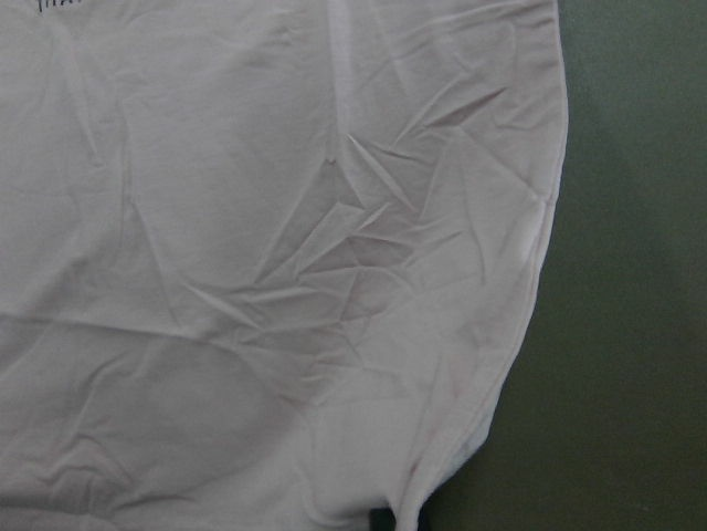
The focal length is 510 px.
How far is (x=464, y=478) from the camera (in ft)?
0.80

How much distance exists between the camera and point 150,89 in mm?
296

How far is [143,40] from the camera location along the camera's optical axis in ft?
0.98

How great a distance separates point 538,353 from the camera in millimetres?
239

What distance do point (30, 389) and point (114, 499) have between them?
8.0 centimetres

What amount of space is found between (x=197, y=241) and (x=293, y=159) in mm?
70

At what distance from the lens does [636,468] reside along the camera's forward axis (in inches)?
8.96

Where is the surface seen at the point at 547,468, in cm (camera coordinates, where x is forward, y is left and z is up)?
(23.6, -8.9, -9.5)

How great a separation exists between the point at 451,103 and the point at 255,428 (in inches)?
7.62

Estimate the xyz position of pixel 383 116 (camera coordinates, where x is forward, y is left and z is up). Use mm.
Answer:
(262, -15, 75)

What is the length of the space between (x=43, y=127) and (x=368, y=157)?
205 mm

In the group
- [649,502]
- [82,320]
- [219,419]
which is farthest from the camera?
[82,320]

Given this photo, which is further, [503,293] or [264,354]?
[264,354]

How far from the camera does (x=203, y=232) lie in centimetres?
28.1

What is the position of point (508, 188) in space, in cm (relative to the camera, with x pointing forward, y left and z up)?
(24.8, -7.5, 3.6)

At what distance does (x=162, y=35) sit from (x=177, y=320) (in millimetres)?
164

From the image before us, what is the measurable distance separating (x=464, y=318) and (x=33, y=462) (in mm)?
244

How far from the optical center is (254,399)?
0.27m

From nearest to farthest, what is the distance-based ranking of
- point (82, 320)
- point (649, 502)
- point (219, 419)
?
point (649, 502)
point (219, 419)
point (82, 320)

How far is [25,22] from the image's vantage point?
0.32 m

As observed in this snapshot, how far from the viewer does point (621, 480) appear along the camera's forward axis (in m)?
0.23

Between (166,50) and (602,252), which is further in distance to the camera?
(166,50)

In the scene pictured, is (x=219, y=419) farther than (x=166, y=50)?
No
